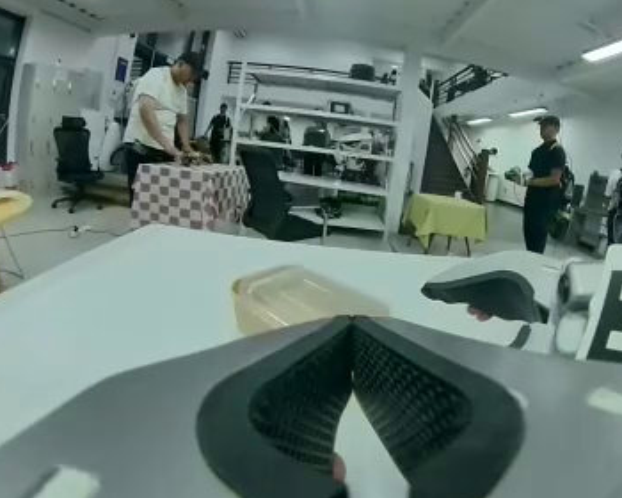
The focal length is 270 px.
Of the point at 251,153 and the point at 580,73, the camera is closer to the point at 251,153.
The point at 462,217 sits 8.1ft from the camera.
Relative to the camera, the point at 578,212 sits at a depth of 11.8ft.
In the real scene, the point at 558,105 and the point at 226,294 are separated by 21.5ft, point to point.
